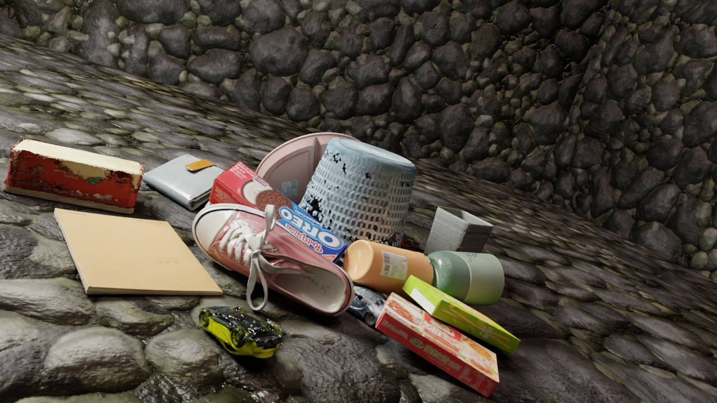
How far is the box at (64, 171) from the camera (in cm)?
74.5
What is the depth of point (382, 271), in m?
0.704
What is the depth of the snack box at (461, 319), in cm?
70.5
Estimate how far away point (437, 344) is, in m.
0.609
